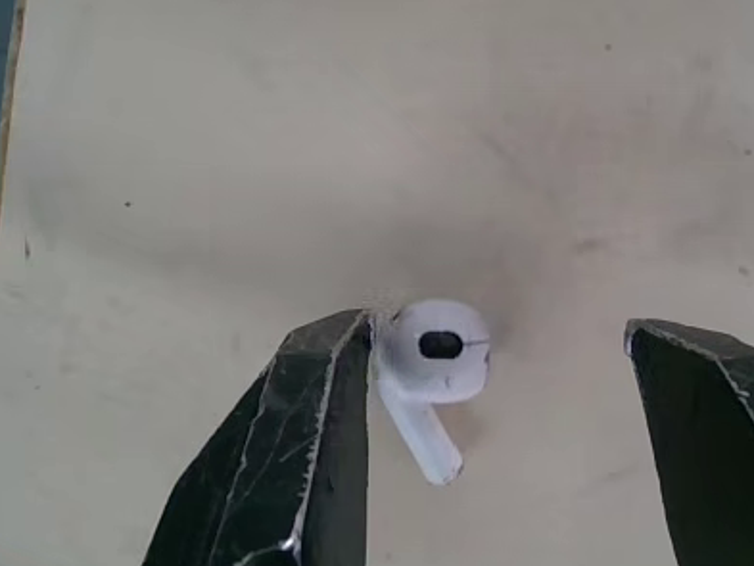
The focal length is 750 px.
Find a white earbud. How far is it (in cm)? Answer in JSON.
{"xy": [430, 348], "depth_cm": 11.1}
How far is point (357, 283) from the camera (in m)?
0.111
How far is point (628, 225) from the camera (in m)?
0.112
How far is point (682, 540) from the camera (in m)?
0.082
